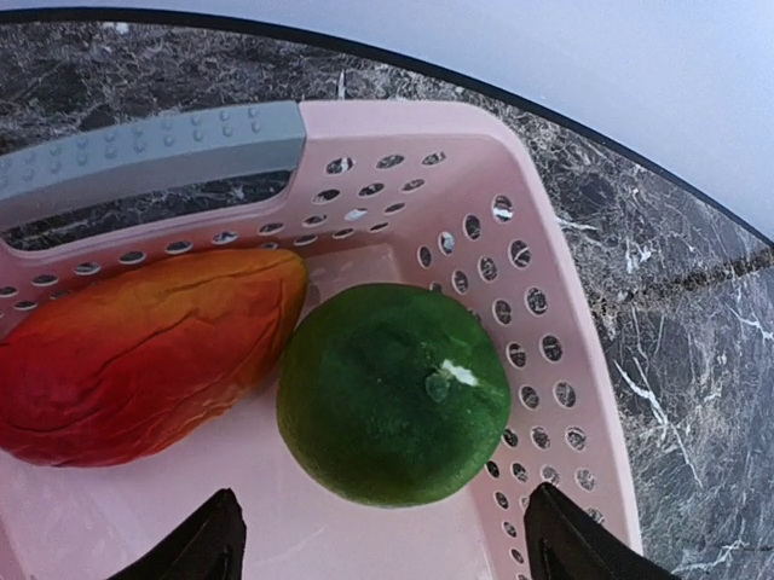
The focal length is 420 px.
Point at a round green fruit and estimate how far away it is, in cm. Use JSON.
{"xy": [393, 404], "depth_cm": 10.7}
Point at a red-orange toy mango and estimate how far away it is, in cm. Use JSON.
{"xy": [122, 365], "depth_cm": 8.9}
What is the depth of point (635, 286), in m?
0.251
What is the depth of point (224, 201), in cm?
16.0
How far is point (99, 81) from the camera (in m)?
0.150
